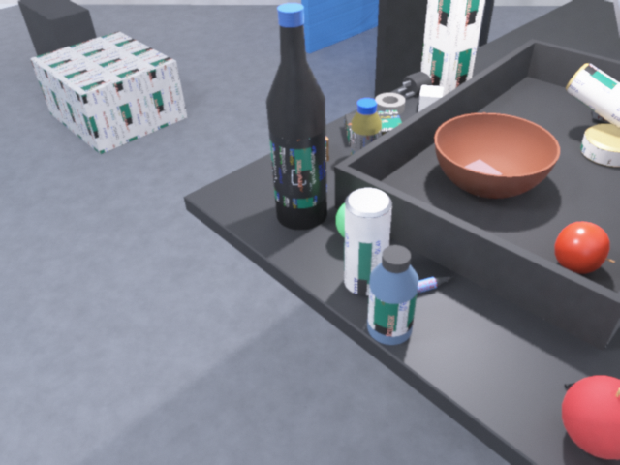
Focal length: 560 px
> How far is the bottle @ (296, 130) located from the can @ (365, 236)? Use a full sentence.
Taking depth into account, the bottle @ (296, 130) and the can @ (365, 236) are 168 millimeters apart.
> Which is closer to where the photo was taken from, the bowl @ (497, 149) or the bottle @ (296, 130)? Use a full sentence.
Of the bottle @ (296, 130) and the bowl @ (497, 149), the one nearer the lens is the bottle.
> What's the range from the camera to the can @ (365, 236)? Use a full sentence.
The estimated depth of the can @ (365, 236) from the camera is 630 millimeters.
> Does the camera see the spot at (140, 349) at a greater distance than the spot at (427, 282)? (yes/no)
Yes.
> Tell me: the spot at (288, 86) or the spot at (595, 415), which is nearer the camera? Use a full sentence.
Between the spot at (288, 86) and the spot at (595, 415), the one that comes first in depth is the spot at (595, 415).
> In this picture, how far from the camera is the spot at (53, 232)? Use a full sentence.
In camera coordinates, the spot at (53, 232) has a depth of 2118 millimeters.
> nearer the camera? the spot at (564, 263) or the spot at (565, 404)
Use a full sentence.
Comparing how far the spot at (564, 263) and the spot at (565, 404) are from the camera, the nearer is the spot at (565, 404).
